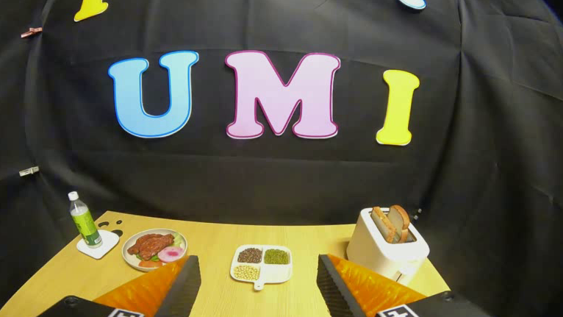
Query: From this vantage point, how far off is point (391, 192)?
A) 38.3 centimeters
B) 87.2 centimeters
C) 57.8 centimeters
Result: B
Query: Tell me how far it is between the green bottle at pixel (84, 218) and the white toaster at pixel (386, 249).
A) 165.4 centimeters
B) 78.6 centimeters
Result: B
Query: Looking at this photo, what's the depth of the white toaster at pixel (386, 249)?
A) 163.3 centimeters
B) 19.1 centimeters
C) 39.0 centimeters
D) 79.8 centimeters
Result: C
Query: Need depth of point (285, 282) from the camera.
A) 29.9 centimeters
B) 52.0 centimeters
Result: B
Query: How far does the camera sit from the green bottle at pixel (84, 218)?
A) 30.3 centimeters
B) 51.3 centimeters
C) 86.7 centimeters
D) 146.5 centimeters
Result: B
